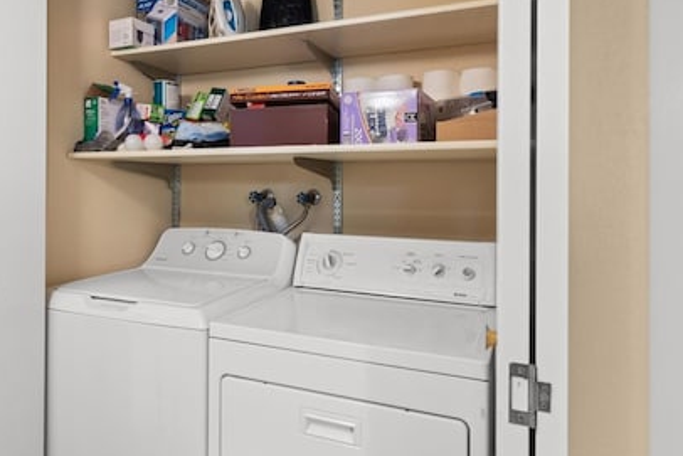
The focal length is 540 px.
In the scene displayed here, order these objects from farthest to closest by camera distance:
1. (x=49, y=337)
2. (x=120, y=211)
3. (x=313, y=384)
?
(x=120, y=211) > (x=49, y=337) > (x=313, y=384)

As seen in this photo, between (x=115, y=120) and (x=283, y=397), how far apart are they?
122 centimetres

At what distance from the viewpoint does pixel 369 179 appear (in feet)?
6.82

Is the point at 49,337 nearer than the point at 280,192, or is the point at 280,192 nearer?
the point at 49,337

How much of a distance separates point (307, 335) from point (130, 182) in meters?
1.20

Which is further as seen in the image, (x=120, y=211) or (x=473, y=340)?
(x=120, y=211)

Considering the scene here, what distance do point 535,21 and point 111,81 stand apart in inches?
65.6

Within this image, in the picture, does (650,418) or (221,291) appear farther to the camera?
(221,291)

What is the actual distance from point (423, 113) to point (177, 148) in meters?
0.86

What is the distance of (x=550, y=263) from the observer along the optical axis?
0.91 metres

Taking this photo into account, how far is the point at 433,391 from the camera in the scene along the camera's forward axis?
1219 millimetres

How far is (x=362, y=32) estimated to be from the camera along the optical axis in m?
1.73

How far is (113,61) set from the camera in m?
2.01

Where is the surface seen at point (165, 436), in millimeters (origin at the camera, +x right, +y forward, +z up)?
(-483, 1486, -565)

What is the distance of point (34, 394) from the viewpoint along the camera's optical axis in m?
1.62

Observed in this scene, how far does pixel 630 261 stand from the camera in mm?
960

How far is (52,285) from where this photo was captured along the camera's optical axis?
1798mm

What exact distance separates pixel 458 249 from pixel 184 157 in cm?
98

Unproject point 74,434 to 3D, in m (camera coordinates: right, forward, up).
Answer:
(-0.81, 1.63, -0.63)

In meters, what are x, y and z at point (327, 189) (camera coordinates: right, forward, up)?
(-0.06, 2.14, 0.16)

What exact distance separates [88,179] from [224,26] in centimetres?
75

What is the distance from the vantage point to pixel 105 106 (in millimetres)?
1880

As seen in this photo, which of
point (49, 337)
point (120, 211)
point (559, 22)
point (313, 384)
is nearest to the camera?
point (559, 22)
